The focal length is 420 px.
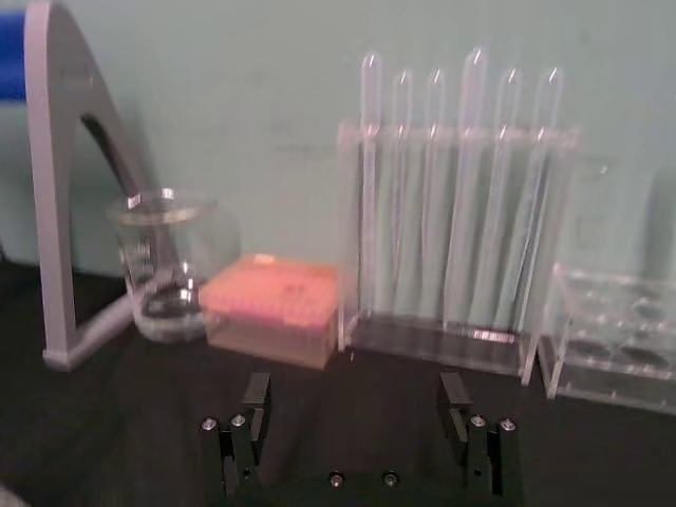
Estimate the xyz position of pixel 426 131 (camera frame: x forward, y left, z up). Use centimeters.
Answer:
(32.3, -7.1, 9.5)

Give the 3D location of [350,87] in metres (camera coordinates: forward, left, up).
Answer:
(0.345, -0.012, 0.138)

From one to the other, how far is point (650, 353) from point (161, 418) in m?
0.365

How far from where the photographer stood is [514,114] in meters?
0.310

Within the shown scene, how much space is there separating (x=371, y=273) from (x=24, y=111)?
16.62 inches

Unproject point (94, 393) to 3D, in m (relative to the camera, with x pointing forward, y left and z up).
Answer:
(0.313, 0.183, -0.106)

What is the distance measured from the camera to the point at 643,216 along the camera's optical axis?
317 mm

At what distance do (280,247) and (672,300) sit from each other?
34.0cm

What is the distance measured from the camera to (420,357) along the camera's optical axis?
35.0 cm

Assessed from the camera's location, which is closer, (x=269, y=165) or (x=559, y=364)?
(x=559, y=364)

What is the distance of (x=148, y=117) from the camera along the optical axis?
413 millimetres

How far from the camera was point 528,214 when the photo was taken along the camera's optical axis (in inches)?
13.22

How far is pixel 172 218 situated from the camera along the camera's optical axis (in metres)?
0.331

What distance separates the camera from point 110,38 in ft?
1.287

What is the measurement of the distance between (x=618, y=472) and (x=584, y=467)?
0.018m

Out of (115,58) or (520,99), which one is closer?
(520,99)

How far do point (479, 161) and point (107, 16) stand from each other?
363mm

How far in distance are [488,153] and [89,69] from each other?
1.071ft

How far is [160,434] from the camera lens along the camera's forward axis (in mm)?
276

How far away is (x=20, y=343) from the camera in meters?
0.373
